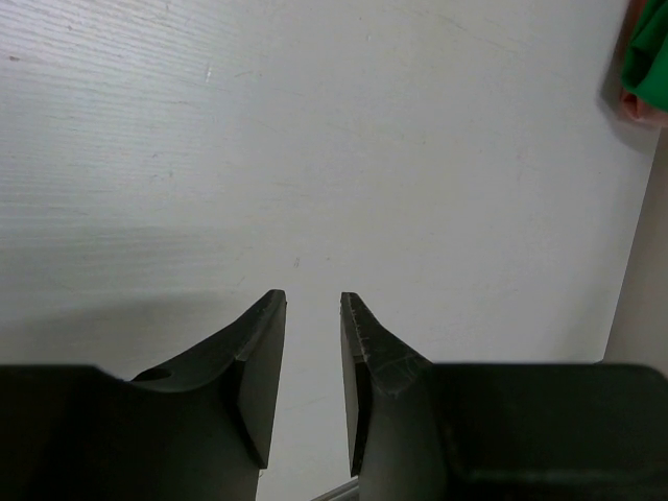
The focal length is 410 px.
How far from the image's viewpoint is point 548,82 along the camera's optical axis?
398 mm

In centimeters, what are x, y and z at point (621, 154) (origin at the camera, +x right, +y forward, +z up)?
(39.9, 54.7, 13.4)

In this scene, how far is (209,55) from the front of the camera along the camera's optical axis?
205 mm

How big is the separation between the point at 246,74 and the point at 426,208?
17.7 centimetres

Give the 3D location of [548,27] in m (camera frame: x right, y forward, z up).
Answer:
(0.206, 0.376, 0.210)

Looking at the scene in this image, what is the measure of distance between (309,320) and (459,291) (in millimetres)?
172

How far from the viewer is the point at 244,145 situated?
0.228 m

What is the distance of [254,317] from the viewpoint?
11.4cm

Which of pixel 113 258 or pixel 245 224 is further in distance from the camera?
pixel 245 224

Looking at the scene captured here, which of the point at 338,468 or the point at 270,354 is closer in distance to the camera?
the point at 270,354

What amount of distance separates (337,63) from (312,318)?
0.167 meters

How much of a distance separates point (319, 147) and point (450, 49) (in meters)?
0.139

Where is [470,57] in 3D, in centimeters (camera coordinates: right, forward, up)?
(11.4, 32.1, 15.5)

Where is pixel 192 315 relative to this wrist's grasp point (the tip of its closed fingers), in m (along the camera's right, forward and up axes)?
(-0.070, 0.082, -0.018)

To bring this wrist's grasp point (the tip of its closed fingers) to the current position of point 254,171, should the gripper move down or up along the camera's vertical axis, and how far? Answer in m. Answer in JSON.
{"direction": "up", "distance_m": 0.064}

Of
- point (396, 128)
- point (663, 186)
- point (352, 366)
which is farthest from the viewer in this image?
point (663, 186)

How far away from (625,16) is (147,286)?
577 mm

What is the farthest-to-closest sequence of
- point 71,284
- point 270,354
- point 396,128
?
point 396,128
point 71,284
point 270,354

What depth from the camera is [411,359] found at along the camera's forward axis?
85 mm

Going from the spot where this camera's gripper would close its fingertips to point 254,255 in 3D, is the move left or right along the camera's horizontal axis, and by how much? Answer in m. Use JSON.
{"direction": "left", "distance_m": 0.038}

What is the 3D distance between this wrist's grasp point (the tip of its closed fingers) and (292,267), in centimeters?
11.8

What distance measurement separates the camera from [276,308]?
0.416 feet

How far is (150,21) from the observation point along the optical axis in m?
0.187

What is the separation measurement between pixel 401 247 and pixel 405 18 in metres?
0.162

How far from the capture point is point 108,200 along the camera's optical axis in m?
0.193

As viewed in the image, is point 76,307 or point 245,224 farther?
point 245,224

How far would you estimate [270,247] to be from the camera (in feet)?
0.829
